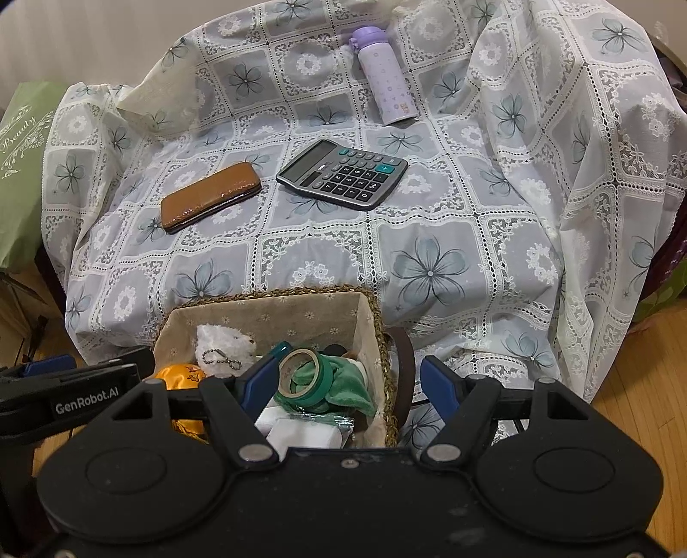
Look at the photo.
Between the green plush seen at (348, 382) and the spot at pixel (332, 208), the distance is 20.7 cm.
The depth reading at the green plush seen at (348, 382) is 24.1 cm.
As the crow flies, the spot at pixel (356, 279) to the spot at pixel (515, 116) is 33.1 cm.
